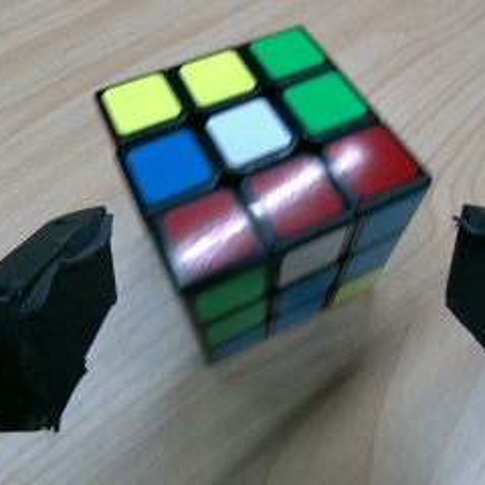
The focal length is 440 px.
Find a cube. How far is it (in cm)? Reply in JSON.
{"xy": [277, 182], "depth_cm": 9.0}
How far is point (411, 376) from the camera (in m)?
0.124
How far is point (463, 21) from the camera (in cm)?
20.1
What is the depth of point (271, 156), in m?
0.093
